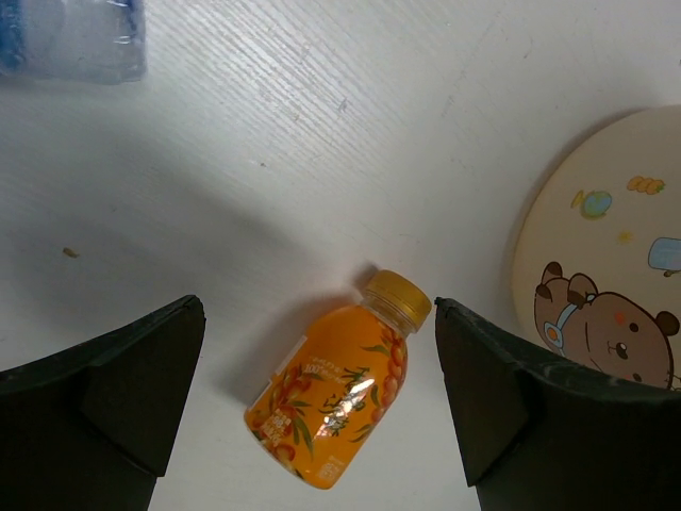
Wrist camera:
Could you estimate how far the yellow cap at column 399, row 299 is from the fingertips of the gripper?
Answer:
I estimate 9.6 cm.
